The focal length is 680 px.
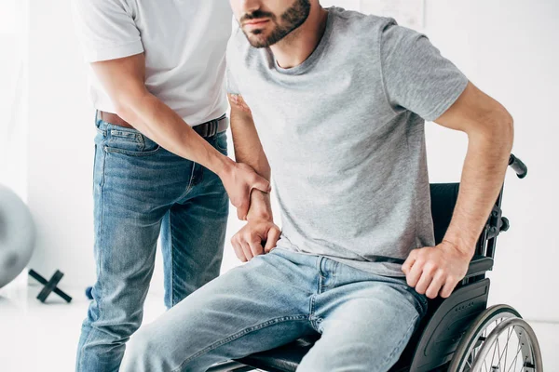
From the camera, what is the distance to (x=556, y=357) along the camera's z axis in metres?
2.85

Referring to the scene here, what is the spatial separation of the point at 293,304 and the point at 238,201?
343 millimetres

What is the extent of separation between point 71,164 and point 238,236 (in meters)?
2.63

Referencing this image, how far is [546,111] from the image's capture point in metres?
3.19

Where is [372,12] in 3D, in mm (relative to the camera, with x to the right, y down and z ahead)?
(458, -859, 3371)

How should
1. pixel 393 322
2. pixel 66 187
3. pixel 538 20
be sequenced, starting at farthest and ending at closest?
1. pixel 66 187
2. pixel 538 20
3. pixel 393 322

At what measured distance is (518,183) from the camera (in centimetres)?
325

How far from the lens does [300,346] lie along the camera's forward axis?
4.71 ft

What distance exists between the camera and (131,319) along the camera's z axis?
5.95ft

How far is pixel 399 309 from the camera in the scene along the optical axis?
4.24 feet

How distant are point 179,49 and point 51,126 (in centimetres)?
251

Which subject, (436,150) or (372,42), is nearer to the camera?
(372,42)

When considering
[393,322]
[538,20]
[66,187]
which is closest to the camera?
[393,322]

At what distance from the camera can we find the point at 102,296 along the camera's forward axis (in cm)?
178

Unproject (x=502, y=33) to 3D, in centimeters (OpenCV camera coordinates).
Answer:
(105, -72, 321)

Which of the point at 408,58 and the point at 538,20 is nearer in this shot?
the point at 408,58

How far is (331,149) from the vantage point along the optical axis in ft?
4.58

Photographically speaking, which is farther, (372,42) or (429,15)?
(429,15)

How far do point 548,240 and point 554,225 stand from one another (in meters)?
0.08

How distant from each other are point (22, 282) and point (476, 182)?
3390 mm

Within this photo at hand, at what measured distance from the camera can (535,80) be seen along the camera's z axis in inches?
126

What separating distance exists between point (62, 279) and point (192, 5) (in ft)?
9.20

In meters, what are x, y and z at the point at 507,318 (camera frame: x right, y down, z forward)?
(0.53, 0.31, 1.58)
